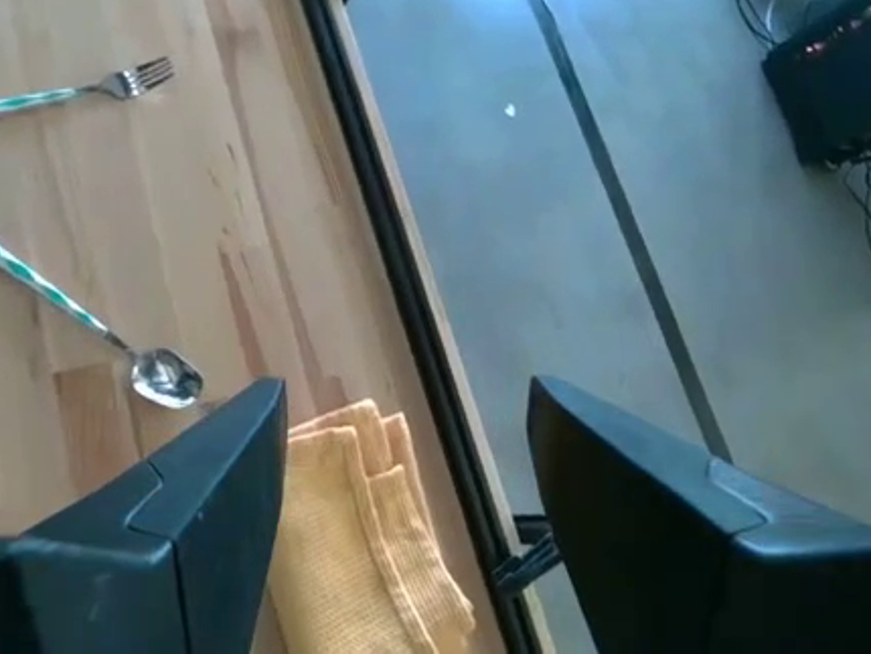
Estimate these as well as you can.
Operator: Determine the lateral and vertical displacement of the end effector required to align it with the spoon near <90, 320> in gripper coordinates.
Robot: 19.8 cm to the left; 12.8 cm down
